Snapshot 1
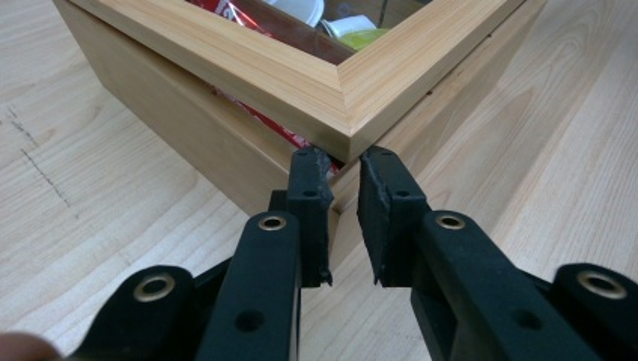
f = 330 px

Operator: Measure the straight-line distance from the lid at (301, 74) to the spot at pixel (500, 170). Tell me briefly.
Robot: Just about 6.9 in.
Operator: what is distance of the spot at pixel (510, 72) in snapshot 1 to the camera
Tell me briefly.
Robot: Its depth is about 11.5 in.
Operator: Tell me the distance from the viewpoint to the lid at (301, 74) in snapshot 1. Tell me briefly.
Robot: It's roughly 4.4 in from the lens.
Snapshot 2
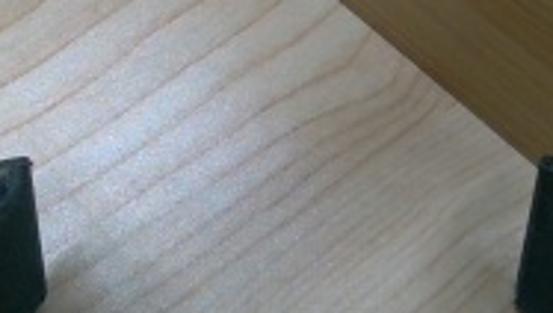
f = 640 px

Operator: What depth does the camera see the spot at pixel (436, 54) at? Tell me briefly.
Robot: Estimated at 4.6 in.
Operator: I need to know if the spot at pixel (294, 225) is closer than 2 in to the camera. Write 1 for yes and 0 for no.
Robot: 0
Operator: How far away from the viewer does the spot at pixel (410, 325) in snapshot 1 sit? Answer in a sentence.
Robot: The camera is 6.4 in from the spot at pixel (410, 325) in snapshot 1.
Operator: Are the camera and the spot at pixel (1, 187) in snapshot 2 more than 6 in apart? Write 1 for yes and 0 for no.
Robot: 0
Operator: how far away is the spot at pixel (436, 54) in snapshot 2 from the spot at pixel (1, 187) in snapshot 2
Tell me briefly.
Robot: Somewhere around 3.0 in.
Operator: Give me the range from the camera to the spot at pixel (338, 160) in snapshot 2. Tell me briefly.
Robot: 4.4 in.
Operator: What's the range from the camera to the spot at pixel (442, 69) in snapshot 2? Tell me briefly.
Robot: Approximately 4.7 in.
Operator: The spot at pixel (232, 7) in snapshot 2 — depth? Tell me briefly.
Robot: Roughly 5.0 in.
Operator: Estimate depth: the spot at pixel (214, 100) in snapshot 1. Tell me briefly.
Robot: Looks like 5.5 in.
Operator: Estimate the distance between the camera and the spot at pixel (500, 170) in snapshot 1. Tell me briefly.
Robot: Close to 8.9 in.
